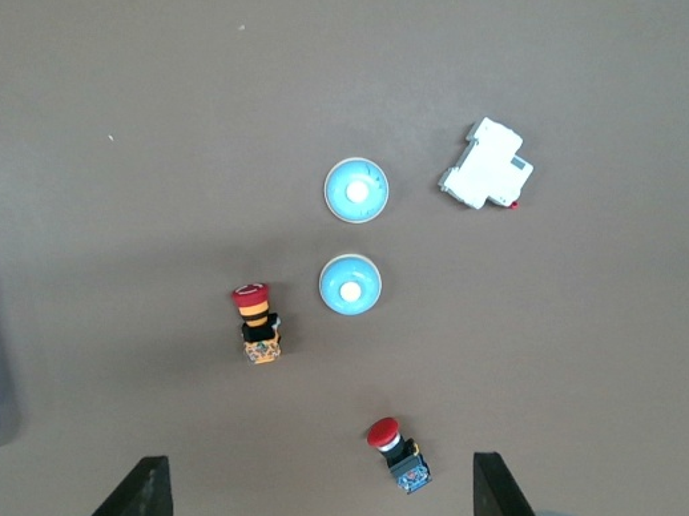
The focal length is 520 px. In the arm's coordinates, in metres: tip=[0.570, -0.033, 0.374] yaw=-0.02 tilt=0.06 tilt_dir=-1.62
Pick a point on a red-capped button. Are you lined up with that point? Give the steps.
Red-capped button: pixel (383, 432)
Spot straight below the gripper: (341, 274)
Gap right in the image ≈ 0.042 m
Gap up in the image ≈ -0.173 m
Image right, in the arm's axes = (cos(yaw), sin(yaw)) = (cos(-0.02), sin(-0.02)) = (1.000, -0.020)
Image up, in the arm's axes = (-sin(yaw), cos(yaw)) = (0.020, 1.000)
Move = gap right * image right + gap up * image up = 0.042 * (1.000, -0.020) + (-0.173) * (0.020, 1.000) = (0.039, -0.174) m
Target = tip + move = (0.570, -0.033) + (0.039, -0.174) = (0.609, -0.207) m
Distance to move = sqrt(0.039^2 + (-0.174)^2) = 0.178 m
Lined up (within 0.02 m)? 0.178 >= 0.02, so no
